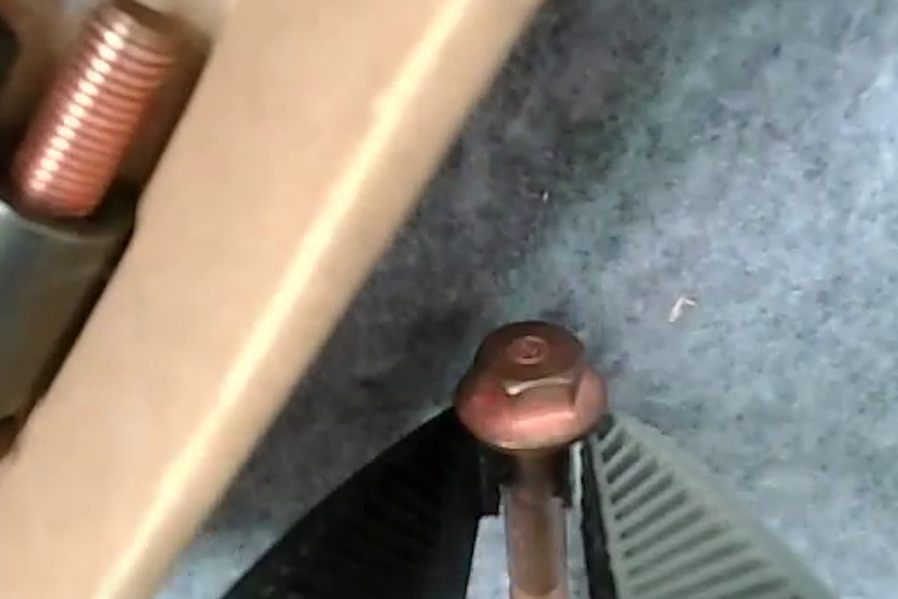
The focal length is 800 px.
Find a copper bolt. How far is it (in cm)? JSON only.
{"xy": [85, 124], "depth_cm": 8.8}
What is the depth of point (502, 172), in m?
0.11
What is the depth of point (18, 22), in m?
0.09
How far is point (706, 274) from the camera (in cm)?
12.2
